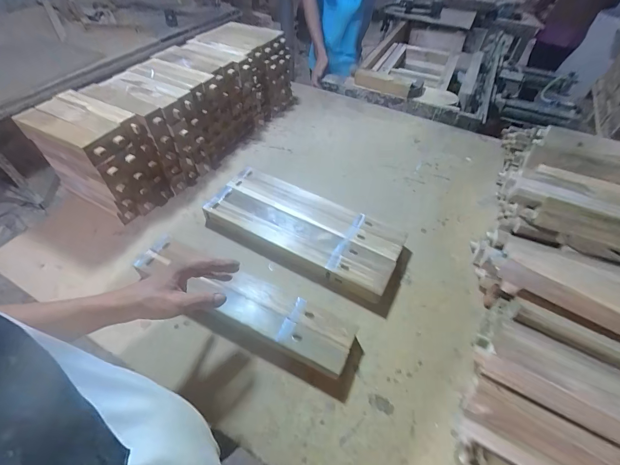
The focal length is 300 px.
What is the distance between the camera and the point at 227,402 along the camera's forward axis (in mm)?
507

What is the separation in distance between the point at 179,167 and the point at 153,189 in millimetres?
87

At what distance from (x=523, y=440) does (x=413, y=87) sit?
39.47 inches

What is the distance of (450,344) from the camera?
0.573m

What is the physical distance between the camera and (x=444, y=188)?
845 mm

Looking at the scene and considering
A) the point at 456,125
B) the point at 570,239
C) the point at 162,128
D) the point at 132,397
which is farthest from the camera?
the point at 456,125

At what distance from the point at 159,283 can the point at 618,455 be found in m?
0.550

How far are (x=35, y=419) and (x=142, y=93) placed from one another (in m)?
0.738

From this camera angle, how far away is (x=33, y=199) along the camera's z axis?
1965 millimetres

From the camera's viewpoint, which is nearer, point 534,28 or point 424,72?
point 424,72

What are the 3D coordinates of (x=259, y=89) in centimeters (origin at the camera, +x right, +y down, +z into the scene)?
(-16.4, -46.1, 97.3)

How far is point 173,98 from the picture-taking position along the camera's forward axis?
0.724 metres

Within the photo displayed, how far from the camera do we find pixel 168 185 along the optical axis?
0.795 metres

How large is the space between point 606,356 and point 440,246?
1.185 feet

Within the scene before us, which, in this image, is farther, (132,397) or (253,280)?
(253,280)

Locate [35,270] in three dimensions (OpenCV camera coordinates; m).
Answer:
(-0.606, 0.084, 0.667)

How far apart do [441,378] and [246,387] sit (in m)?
0.343

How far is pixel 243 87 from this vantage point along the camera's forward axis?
919 mm

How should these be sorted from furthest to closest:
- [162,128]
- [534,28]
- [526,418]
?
[534,28] → [162,128] → [526,418]

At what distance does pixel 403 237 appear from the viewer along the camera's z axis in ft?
2.181

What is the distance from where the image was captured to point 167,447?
278 mm

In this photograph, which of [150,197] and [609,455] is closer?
[609,455]

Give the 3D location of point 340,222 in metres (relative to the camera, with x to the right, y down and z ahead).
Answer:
(0.071, -0.023, 0.695)
